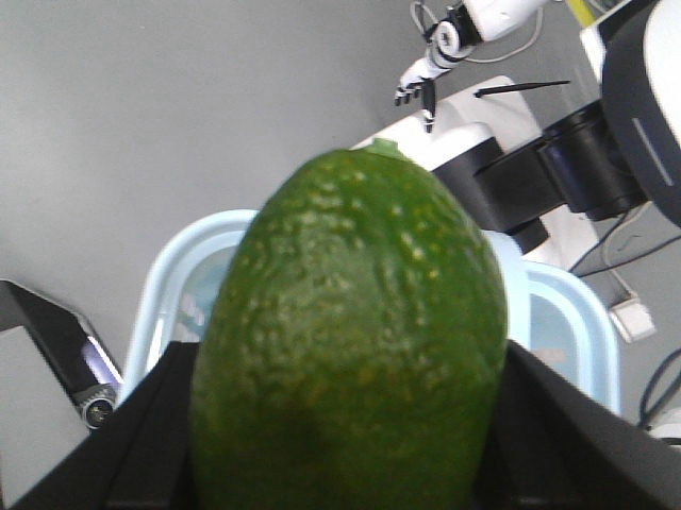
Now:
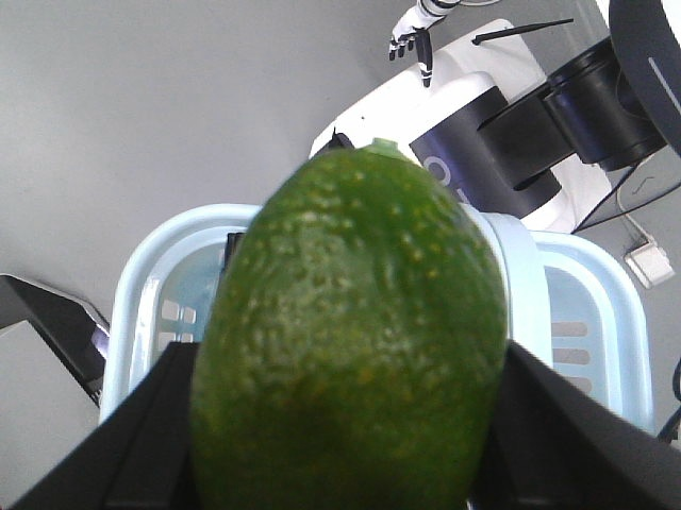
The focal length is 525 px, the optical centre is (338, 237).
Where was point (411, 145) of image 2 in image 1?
hidden
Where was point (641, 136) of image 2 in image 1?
[625, 190]
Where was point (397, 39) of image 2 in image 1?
[404, 87]
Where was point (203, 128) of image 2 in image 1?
[211, 154]
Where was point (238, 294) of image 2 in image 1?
on the gripper
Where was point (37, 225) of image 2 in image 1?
[40, 235]
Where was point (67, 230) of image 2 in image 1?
[69, 241]
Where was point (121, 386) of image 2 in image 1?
[142, 370]
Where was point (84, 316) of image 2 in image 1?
[77, 327]
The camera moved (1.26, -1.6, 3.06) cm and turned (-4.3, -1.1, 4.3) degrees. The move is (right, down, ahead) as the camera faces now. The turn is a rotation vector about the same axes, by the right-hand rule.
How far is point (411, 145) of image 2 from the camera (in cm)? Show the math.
In image 1: hidden, so can't triangulate
Estimated depth ≈ 93.9 cm
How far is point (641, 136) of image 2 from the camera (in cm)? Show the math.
In image 1: (625, 190)
Lens distortion: small
Corrected for the turn = (625, 190) rotated by (4.3, 1.1, -4.3) degrees = (636, 127)
Shift in y = 127 − 136 = -9 px, too small to triangulate
Estimated depth ≈ 61.6 cm
